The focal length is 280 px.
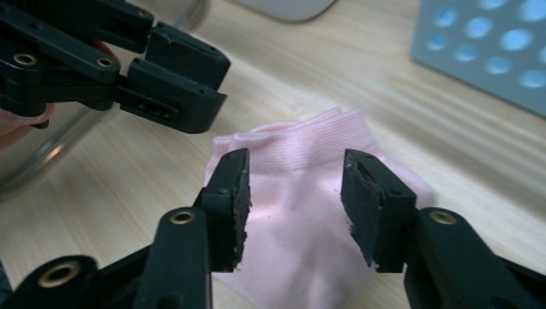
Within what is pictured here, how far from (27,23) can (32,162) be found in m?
0.152

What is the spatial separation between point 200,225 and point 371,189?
44 millimetres

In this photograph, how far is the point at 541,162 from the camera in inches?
5.07

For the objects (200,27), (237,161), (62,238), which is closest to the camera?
(237,161)

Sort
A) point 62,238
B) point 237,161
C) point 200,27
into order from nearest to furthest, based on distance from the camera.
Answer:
point 237,161 < point 62,238 < point 200,27

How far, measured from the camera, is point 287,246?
0.140m

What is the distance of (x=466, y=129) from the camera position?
144mm

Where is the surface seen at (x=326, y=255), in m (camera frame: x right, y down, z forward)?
(0.026, 0.049, 0.134)

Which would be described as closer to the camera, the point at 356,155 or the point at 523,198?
the point at 356,155

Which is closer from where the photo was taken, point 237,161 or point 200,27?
point 237,161

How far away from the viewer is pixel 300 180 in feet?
0.490

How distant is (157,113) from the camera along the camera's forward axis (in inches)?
4.86

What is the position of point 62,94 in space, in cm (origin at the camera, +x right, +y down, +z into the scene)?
(-8.0, -2.3, 10.6)

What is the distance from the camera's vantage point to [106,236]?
0.168m

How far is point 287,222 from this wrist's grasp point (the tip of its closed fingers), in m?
0.043

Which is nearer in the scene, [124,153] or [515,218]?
[515,218]

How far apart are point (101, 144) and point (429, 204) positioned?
212mm

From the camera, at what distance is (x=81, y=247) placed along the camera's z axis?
168 millimetres

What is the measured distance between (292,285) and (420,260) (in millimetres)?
80

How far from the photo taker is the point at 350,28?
19.1cm

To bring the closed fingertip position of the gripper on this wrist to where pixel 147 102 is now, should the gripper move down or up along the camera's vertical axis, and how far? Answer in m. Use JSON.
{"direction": "up", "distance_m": 0.029}

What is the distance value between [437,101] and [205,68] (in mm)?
125

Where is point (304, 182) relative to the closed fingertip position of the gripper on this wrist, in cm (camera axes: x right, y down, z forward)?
(0.8, 0.8, 3.6)

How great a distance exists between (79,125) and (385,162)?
0.218m

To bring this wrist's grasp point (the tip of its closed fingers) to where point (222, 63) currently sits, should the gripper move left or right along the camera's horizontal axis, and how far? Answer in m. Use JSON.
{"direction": "left", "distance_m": 0.033}

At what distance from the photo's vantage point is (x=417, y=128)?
15.0 centimetres

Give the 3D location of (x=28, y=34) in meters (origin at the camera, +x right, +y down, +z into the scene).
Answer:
(-0.083, -0.041, 0.095)
